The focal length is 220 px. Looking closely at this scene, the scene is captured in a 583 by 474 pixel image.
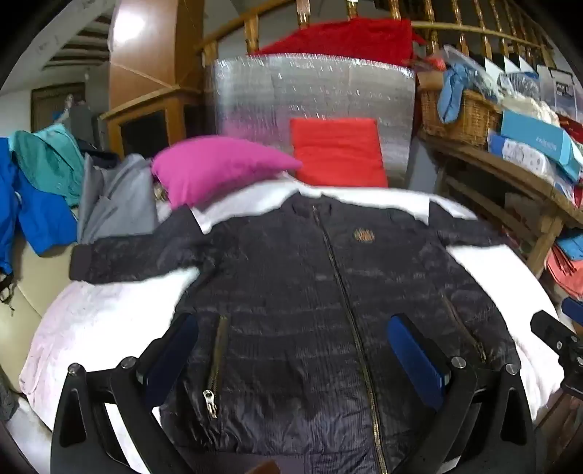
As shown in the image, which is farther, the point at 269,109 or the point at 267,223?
the point at 269,109

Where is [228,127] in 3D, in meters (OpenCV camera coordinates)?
(-0.300, -0.595, 0.954)

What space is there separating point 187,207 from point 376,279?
41.5 cm

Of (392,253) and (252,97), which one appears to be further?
(252,97)

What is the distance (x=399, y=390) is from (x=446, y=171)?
1.27 meters

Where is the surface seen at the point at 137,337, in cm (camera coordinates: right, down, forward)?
(-23.9, 13.9, 27.5)

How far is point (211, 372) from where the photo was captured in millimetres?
218

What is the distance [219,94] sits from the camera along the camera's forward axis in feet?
2.79

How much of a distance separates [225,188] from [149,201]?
0.23 meters

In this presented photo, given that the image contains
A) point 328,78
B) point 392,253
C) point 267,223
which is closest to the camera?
point 392,253

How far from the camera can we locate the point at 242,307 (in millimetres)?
310

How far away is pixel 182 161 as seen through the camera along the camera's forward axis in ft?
1.70

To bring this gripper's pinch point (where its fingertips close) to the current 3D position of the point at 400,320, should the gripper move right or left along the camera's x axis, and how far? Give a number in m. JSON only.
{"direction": "right", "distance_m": 0.053}

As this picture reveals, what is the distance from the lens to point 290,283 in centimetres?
35.7

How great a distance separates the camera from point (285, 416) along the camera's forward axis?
17.6 centimetres

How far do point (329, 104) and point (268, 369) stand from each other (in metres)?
1.07

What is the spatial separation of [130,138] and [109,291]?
795mm

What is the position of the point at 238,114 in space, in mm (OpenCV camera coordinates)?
(-249, -645, 919)

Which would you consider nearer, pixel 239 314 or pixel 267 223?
pixel 239 314

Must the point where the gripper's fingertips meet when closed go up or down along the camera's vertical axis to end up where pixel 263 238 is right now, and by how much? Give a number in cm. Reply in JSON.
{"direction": "up", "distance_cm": 5.8}

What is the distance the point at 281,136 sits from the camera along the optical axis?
3.259ft

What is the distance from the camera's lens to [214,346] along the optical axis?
9.88 inches

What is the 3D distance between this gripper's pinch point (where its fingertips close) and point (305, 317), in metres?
0.17

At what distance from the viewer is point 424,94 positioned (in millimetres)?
687

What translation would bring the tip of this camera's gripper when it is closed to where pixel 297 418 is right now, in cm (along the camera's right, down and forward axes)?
(0.8, 13.1, 4.4)

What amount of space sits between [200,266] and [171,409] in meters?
0.25

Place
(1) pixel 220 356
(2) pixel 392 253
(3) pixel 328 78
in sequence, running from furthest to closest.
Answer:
1. (3) pixel 328 78
2. (2) pixel 392 253
3. (1) pixel 220 356
